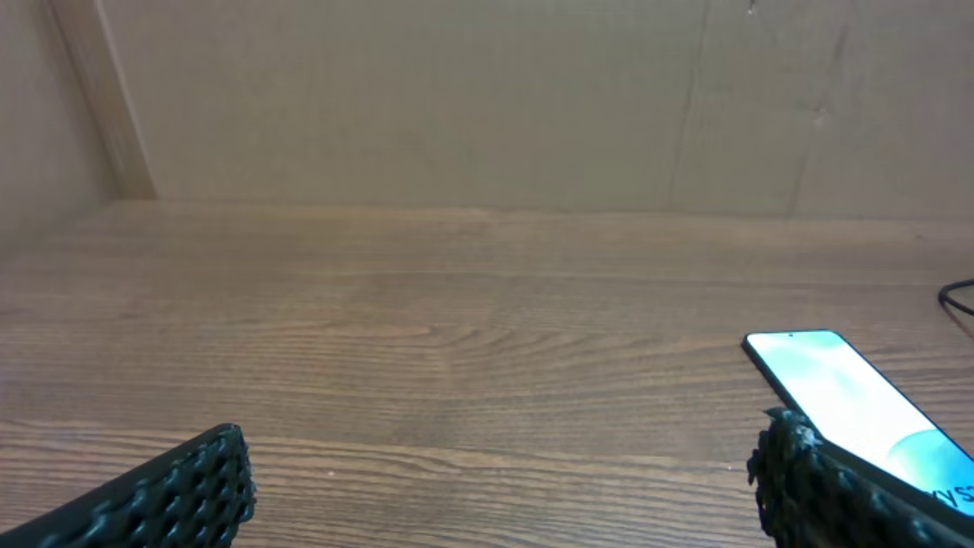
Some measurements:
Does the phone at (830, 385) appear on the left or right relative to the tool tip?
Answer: Pretty sure it's right.
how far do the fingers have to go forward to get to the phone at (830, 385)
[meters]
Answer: I'd say 0.193 meters.
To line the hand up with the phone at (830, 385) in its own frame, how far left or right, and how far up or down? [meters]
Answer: It's 0.230 meters right and 0.140 meters down in the gripper's frame.
